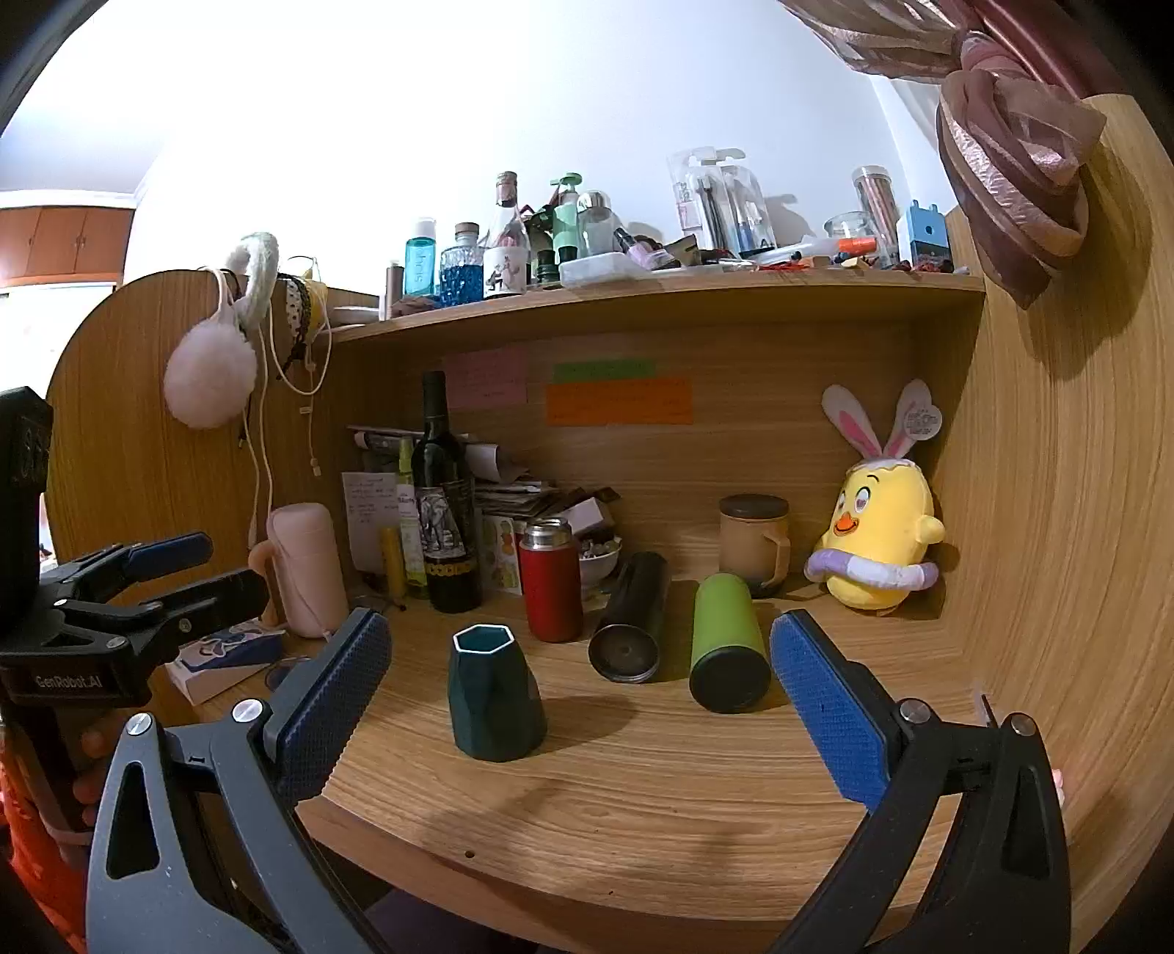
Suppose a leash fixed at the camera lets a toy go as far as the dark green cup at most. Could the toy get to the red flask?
No.
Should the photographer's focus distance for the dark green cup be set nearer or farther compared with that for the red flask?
Nearer.
